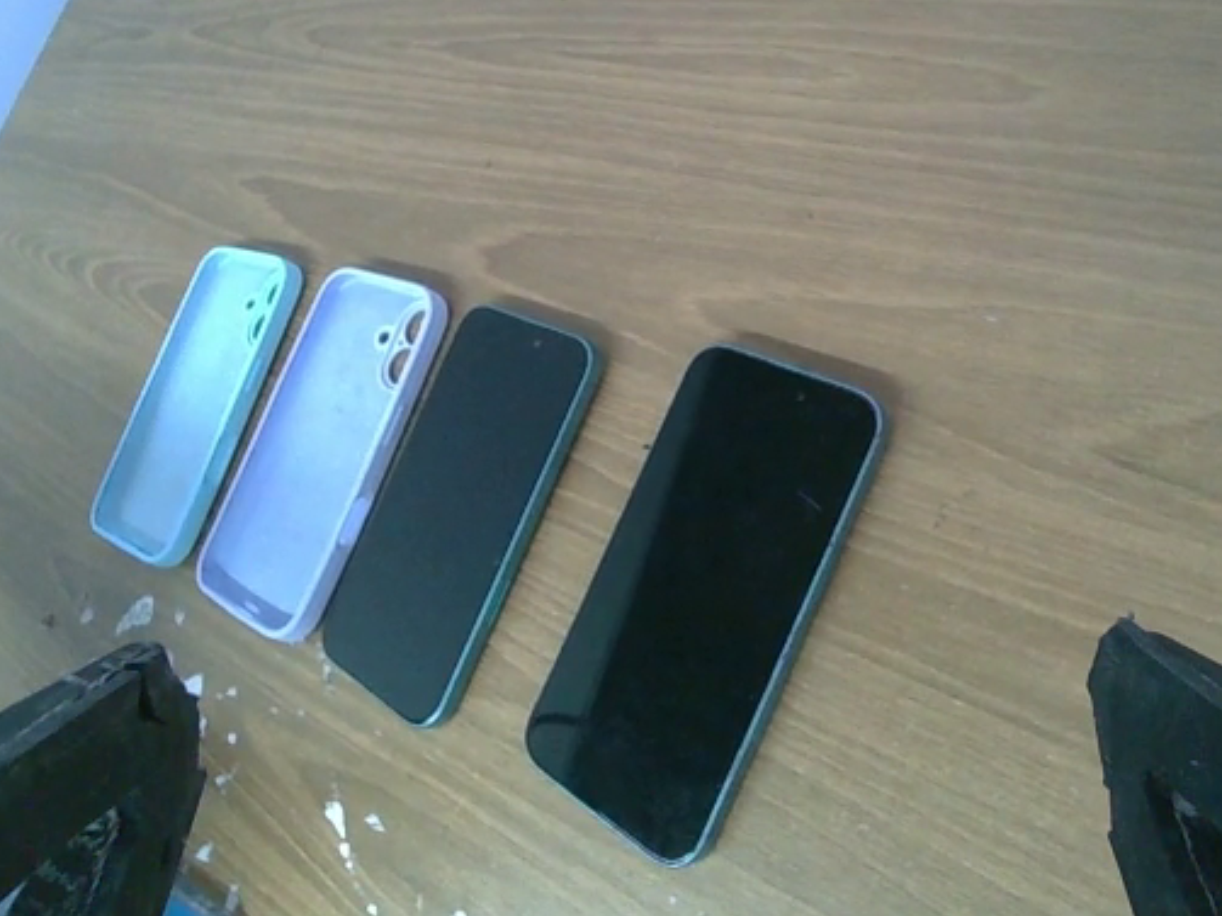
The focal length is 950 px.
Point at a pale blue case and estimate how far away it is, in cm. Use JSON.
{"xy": [163, 477], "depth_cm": 44.9}
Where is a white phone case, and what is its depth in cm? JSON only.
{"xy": [326, 440], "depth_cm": 39.9}
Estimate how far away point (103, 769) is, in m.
0.08
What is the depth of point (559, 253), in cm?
37.2
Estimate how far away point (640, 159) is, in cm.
36.7
